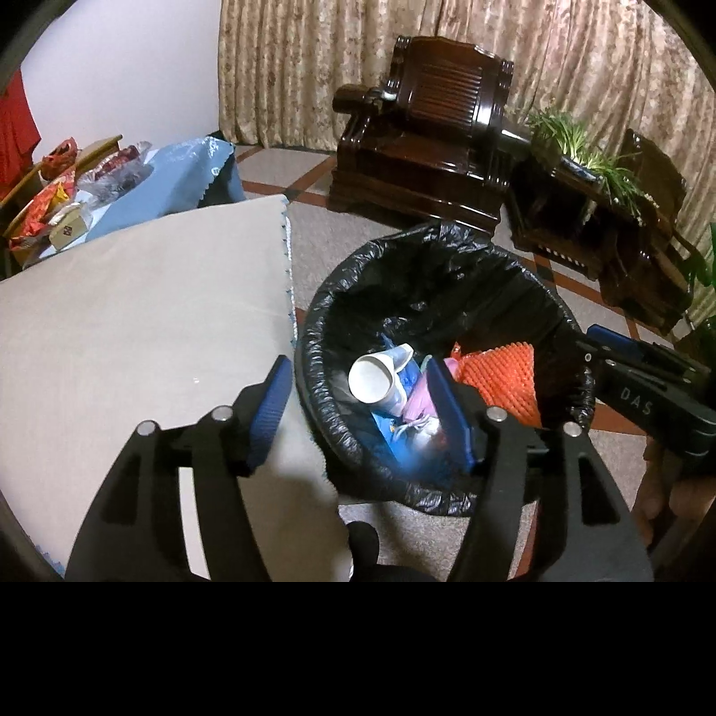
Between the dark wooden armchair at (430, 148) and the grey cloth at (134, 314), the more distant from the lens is the dark wooden armchair.
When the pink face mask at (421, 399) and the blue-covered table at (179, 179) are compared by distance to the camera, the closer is the pink face mask.
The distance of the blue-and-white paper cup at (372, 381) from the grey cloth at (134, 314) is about three hundred sixteen millimetres.
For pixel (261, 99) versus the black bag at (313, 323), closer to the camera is the black bag at (313, 323).
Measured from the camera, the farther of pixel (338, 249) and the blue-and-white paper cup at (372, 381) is pixel (338, 249).
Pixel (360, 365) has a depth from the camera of two hundred seventy millimetres.
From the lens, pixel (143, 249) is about three hundred fifty-three millimetres away.
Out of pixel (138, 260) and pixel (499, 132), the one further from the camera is pixel (499, 132).
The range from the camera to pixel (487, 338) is three hundred sixty-three millimetres.
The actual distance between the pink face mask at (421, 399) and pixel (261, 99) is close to two thousand three hundred eighty-three millimetres.
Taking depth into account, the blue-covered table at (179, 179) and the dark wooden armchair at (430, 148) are one thousand one hundred twenty-three millimetres apart.
